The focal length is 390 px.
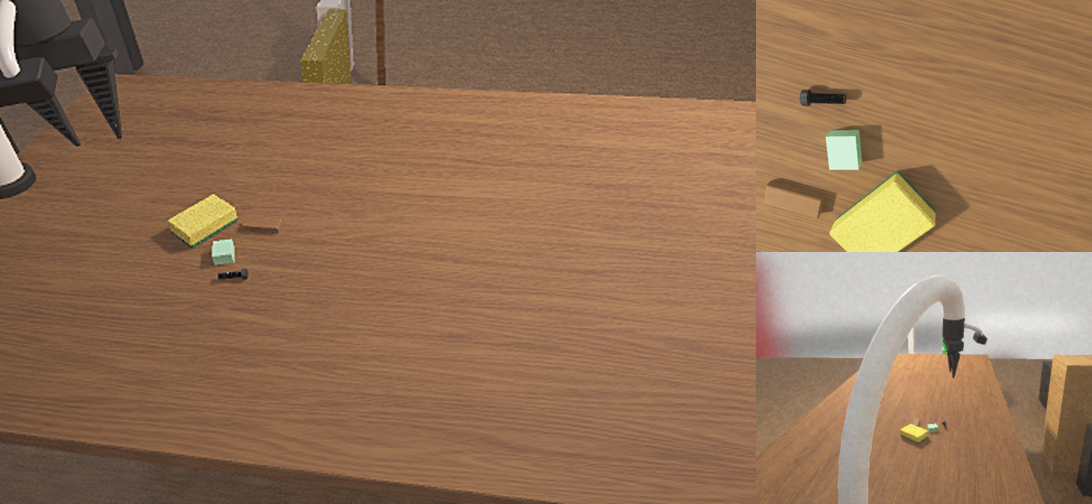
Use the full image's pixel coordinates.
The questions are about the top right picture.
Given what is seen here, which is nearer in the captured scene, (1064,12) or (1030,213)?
(1064,12)

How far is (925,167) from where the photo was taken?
0.384 meters

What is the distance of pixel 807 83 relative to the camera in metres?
0.362

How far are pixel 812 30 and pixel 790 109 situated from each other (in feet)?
0.265

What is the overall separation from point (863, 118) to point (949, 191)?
112mm

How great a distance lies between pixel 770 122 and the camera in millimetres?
376

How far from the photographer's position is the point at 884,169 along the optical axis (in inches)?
15.23

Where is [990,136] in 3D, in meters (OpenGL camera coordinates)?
(0.062, -0.010, -0.372)

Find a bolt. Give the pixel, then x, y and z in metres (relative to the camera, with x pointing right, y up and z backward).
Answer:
[820, 98], at (-0.096, 0.026, -0.355)

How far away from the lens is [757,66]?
0.359 metres

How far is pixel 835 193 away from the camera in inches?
15.67

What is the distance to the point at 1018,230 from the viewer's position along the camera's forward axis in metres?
0.402

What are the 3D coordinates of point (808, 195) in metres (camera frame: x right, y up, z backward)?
(-0.118, -0.071, -0.389)

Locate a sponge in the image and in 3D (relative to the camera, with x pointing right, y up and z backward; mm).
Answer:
(883, 221), at (-39, -92, -373)

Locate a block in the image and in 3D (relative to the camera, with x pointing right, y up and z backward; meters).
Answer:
[844, 149], at (-0.075, -0.022, -0.362)

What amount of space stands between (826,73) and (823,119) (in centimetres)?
4.6

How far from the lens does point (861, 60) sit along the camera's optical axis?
0.353 metres

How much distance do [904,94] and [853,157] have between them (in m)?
0.077
